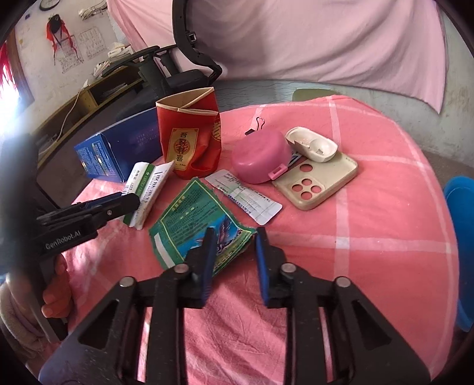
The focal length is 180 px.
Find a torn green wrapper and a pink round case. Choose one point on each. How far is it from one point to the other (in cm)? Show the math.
Torn green wrapper: pixel (190, 225), depth ~ 12.8 cm
Pink round case: pixel (261, 157), depth ~ 14.4 cm
Difference in the image plane ~ 7.5 cm
Depth difference = 14.4 - 12.8 = 1.6 cm
Total distance = sqrt(difference in the image plane**2 + depth difference**2) = sqrt(7.5**2 + 1.6**2) = 7.7 cm
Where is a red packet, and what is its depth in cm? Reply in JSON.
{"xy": [190, 136], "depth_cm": 17.3}
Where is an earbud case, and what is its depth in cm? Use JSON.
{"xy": [311, 144], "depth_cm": 16.0}
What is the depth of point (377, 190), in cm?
11.2
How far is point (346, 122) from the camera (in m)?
0.18
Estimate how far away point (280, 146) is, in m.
0.15
